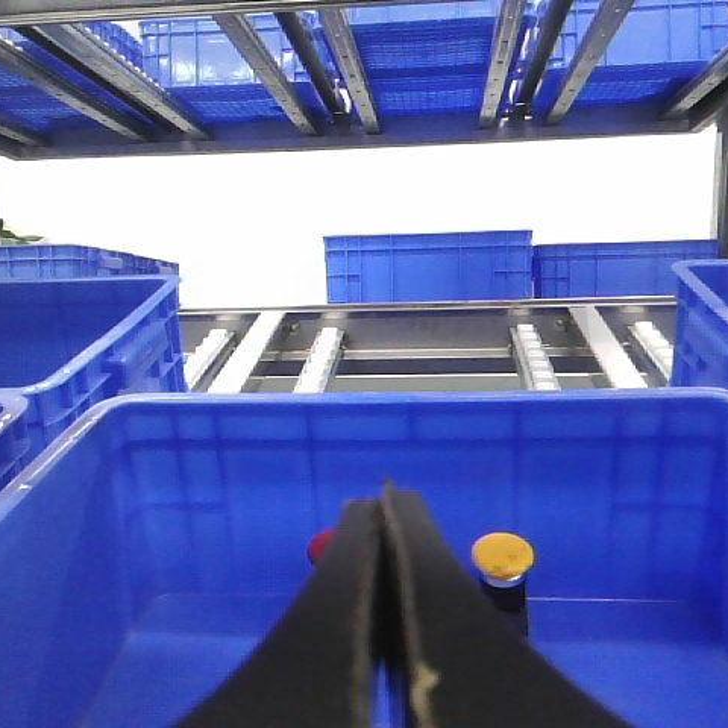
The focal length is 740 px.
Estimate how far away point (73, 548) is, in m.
0.450
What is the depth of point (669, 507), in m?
0.506
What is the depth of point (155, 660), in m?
0.503
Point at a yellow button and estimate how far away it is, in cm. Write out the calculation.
Position in the image: (502, 554)
Endpoints: (484, 537), (522, 574)
Size in pixels = √((522 − 484)² + (574 − 537)²) = 53 px
Real size ≈ 3.4 cm
Depth = focal length × real size / size in pixels = 740 × 3.4 / 53 = 47.5 cm
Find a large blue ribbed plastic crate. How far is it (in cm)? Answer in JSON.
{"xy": [135, 561], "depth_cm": 53.4}
